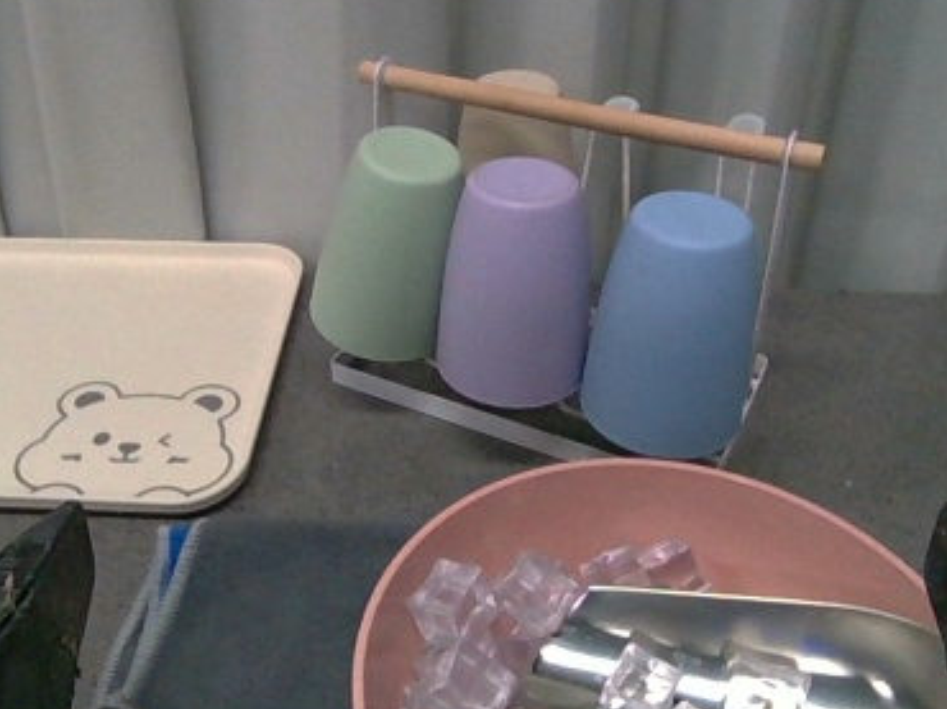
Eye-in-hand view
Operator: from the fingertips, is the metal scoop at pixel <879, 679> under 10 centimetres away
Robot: no
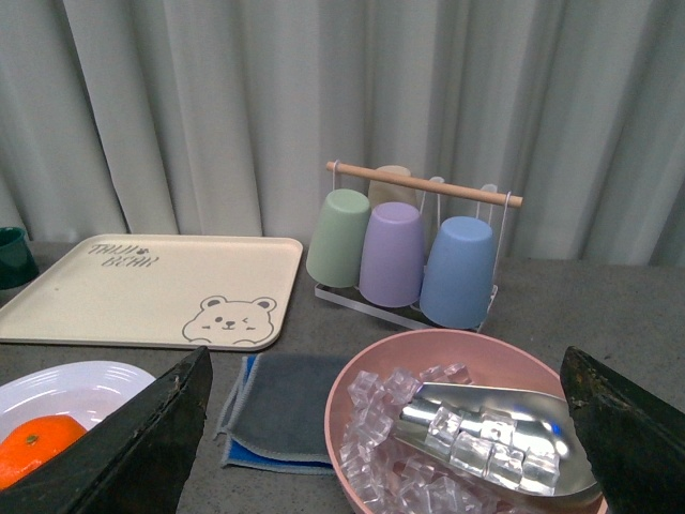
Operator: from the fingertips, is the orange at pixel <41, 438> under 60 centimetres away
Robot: yes
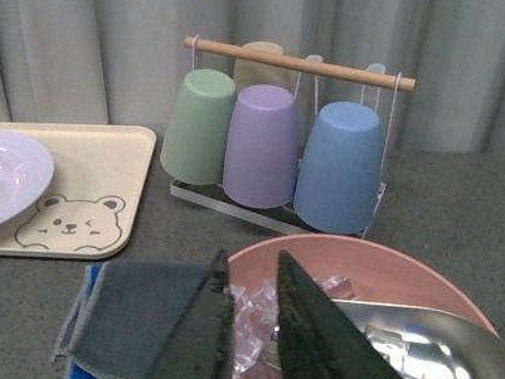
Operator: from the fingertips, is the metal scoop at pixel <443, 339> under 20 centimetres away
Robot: no
